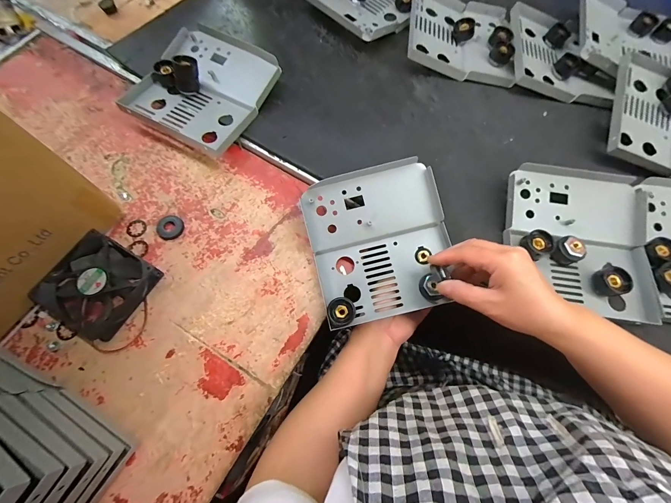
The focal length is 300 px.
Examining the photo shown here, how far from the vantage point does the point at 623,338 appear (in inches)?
9.88

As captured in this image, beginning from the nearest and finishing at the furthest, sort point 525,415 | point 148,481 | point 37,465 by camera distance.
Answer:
point 37,465 < point 525,415 < point 148,481

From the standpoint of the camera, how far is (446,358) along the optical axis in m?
0.520

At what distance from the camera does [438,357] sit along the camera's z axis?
523 millimetres

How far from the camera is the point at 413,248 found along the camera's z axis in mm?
359

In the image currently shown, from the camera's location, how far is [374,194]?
362mm

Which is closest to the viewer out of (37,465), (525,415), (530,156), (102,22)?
(37,465)

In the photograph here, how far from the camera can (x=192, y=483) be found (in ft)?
0.960

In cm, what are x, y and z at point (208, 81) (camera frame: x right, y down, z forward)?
(-18.0, -24.0, 43.1)

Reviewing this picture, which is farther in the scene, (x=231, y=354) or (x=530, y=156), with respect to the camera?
(x=530, y=156)

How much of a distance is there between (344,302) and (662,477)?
25.3 cm

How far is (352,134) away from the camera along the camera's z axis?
411 millimetres

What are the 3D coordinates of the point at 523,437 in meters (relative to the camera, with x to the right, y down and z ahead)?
(0.140, 0.138, 0.227)

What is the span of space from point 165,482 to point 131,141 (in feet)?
1.352

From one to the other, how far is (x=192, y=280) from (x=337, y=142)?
25.2 cm

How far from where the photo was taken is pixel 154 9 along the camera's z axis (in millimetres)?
511

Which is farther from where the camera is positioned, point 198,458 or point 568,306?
point 198,458

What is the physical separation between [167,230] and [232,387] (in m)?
0.201

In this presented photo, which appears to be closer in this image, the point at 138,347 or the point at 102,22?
the point at 138,347

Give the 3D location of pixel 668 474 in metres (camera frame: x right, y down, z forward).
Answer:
(0.207, 0.139, 0.189)

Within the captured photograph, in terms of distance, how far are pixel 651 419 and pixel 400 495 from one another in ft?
0.702

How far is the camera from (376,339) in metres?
0.345

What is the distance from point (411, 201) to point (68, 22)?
0.622 metres
